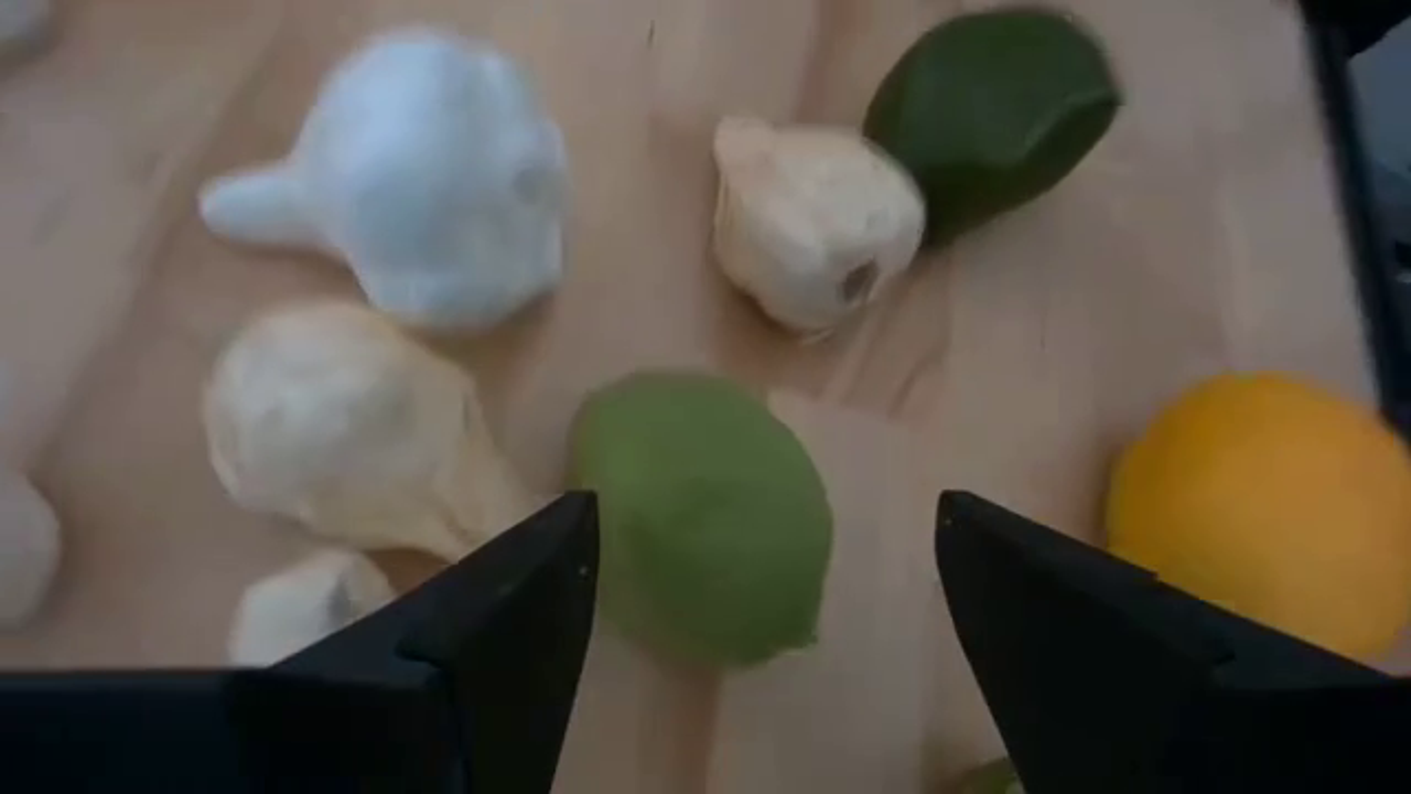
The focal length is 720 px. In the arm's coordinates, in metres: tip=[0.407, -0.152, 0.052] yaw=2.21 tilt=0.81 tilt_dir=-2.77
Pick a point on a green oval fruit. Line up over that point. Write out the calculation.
Green oval fruit: pixel (702, 514)
Where the gripper would land: (745, 549)
Offset right in the picture ~ -0.007 m
Offset up in the picture ~ 0.005 m
Picture right, in the arm's axes = (cos(yaw), sin(yaw)) = (cos(2.21), sin(2.21)) = (-0.597, 0.803)
Picture up, in the arm's axes = (-sin(yaw), cos(yaw)) = (-0.803, -0.597)
Move = offset right * picture right + offset up * picture up = -0.007 * (-0.597, 0.803) + 0.005 * (-0.803, -0.597) = (0.000, -0.009) m
Target = tip + move = (0.407, -0.152) + (0.000, -0.009) = (0.407, -0.161) m
Length of the move = sqrt(0.000**2 + (-0.009)**2) = 0.009 m
Lined up before the move (within 0.02 m)? 0.009 < 0.02, so yes
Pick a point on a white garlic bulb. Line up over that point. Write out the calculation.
White garlic bulb: pixel (431, 166)
Where the gripper would land: (745, 549)
Offset right in the picture ~ -0.059 m
Offset up in the picture ~ 0.059 m
Picture right, in the arm's axes = (cos(yaw), sin(yaw)) = (cos(2.21), sin(2.21)) = (-0.597, 0.803)
Picture up, in the arm's axes = (-sin(yaw), cos(yaw)) = (-0.803, -0.597)
Move = offset right * picture right + offset up * picture up = -0.059 * (-0.597, 0.803) + 0.059 * (-0.803, -0.597) = (-0.012, -0.083) m
Target = tip + move = (0.407, -0.152) + (-0.012, -0.083) = (0.395, -0.235) m
Length of the move = sqrt((-0.012)**2 + (-0.083)**2) = 0.084 m
Lined up before the move (within 0.02 m)? 0.084 >= 0.02, so no
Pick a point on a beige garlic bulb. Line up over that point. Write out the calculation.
Beige garlic bulb: pixel (353, 431)
Where the gripper would land: (745, 549)
Offset right in the picture ~ -0.070 m
Offset up in the picture ~ 0.022 m
Picture right, in the arm's axes = (cos(yaw), sin(yaw)) = (cos(2.21), sin(2.21)) = (-0.597, 0.803)
Picture up, in the arm's axes = (-sin(yaw), cos(yaw)) = (-0.803, -0.597)
Move = offset right * picture right + offset up * picture up = -0.070 * (-0.597, 0.803) + 0.022 * (-0.803, -0.597) = (0.024, -0.069) m
Target = tip + move = (0.407, -0.152) + (0.024, -0.069) = (0.431, -0.221) m
Length of the move = sqrt(0.024**2 + (-0.069)**2) = 0.073 m
Lined up before the move (within 0.02 m)? 0.073 >= 0.02, so no
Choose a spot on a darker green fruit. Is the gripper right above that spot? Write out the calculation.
Darker green fruit: pixel (993, 106)
Where the gripper would land: (745, 549)
Offset right in the picture ~ 0.058 m
Offset up in the picture ~ 0.103 m
Picture right, in the arm's axes = (cos(yaw), sin(yaw)) = (cos(2.21), sin(2.21)) = (-0.597, 0.803)
Picture up, in the arm's axes = (-sin(yaw), cos(yaw)) = (-0.803, -0.597)
Move = offset right * picture right + offset up * picture up = 0.058 * (-0.597, 0.803) + 0.103 * (-0.803, -0.597) = (-0.117, -0.015) m
Target = tip + move = (0.407, -0.152) + (-0.117, -0.015) = (0.290, -0.167) m
Length of the move = sqrt((-0.117)**2 + (-0.015)**2) = 0.118 m
Lined up (within 0.02 m)? 0.118 >= 0.02, so no
